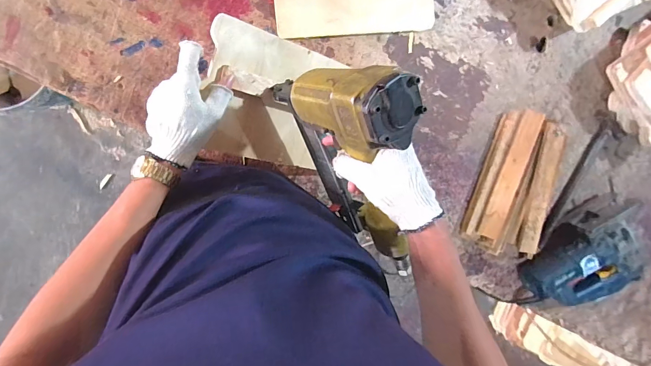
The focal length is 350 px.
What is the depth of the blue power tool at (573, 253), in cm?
71.2
